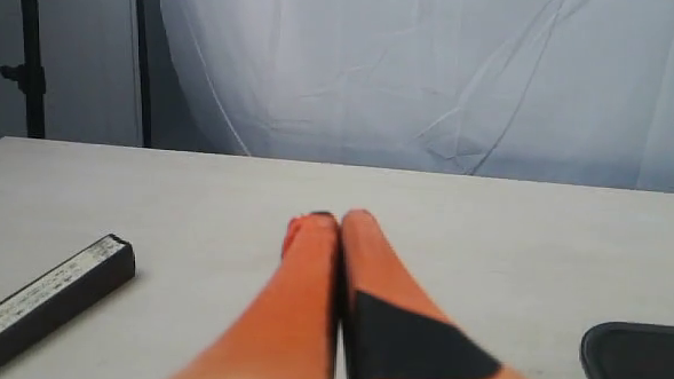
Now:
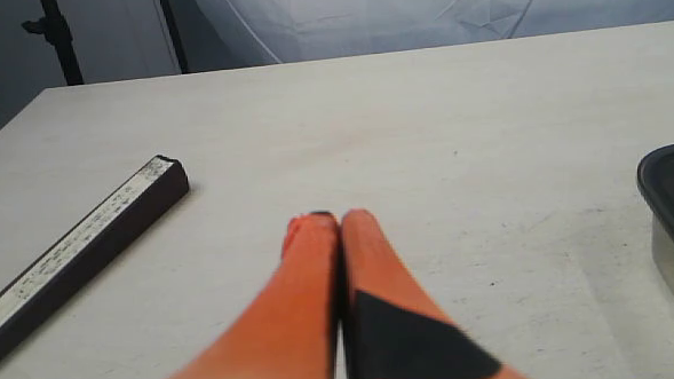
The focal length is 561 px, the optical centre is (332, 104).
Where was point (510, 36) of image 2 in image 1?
[473, 173]
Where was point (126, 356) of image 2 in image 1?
out of view
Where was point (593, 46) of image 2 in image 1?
[548, 199]
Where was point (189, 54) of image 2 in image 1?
[155, 129]
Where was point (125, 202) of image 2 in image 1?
[67, 279]
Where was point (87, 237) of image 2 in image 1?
[19, 312]
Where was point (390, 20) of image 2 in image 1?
[363, 135]
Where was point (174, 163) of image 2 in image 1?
[125, 245]
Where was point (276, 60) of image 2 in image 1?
[246, 152]
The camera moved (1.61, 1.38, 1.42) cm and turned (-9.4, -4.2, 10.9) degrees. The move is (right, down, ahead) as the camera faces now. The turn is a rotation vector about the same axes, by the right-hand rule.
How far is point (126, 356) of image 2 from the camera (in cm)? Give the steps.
Match in image 1: out of view, so can't triangulate
Depth ≈ 33.5 cm
